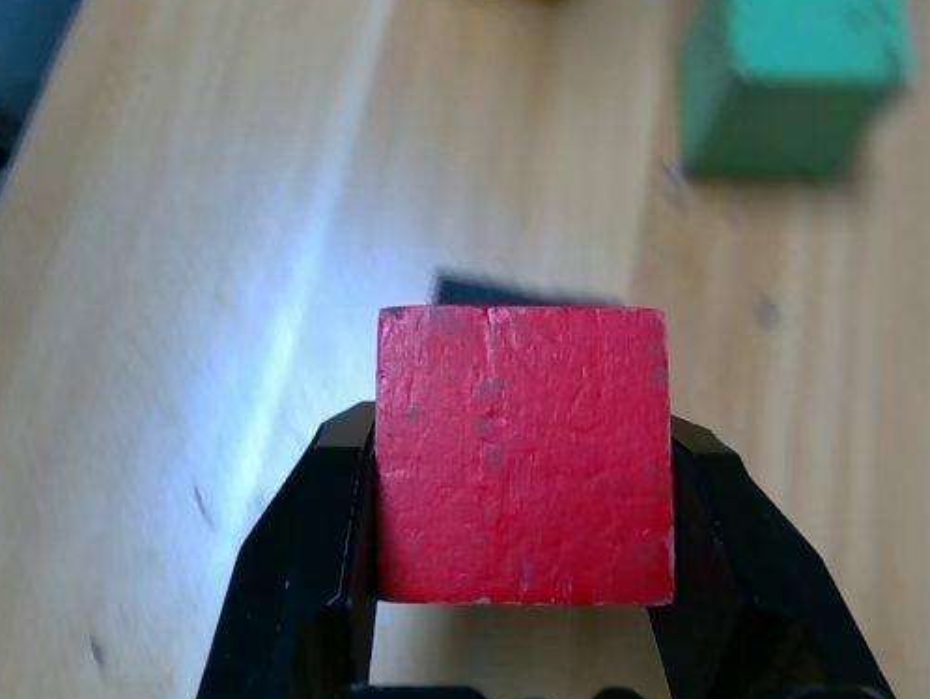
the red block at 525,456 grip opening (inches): 1.7
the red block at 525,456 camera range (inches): 4.1
